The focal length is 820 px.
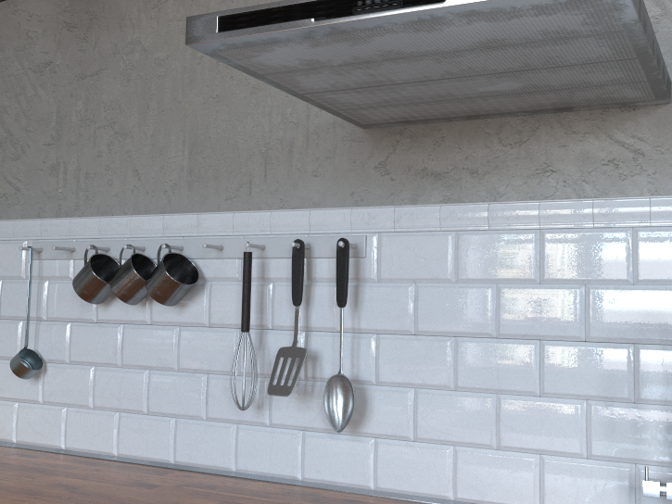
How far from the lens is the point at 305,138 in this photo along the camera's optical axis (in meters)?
2.10

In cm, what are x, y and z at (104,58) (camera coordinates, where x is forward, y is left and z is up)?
(242, 69, 57)

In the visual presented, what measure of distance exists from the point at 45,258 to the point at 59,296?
0.40 feet

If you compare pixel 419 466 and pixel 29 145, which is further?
pixel 29 145

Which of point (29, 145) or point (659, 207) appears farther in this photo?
point (29, 145)

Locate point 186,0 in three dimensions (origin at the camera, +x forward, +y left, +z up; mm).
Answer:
(2299, 421, 710)

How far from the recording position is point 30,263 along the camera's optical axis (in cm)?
237

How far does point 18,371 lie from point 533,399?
1.43 metres

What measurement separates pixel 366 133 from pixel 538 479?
891mm

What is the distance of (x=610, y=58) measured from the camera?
4.59 ft

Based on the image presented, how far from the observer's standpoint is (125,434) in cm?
223

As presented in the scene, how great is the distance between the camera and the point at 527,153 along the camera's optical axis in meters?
1.83

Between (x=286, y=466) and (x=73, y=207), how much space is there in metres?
1.02

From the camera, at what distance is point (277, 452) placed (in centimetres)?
202

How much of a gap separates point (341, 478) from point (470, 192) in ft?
2.41

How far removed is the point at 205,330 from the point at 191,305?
0.26ft

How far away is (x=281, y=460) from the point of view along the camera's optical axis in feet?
6.61

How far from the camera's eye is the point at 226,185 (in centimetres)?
219

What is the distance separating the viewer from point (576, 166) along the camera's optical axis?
5.84 ft

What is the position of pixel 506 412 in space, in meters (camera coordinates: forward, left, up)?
(1.77, -0.37, -0.35)

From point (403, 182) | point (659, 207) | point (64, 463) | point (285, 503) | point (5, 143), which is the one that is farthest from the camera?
point (5, 143)

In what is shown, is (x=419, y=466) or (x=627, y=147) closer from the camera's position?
(x=627, y=147)

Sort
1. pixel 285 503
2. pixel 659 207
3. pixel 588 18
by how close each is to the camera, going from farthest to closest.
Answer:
pixel 285 503 → pixel 659 207 → pixel 588 18
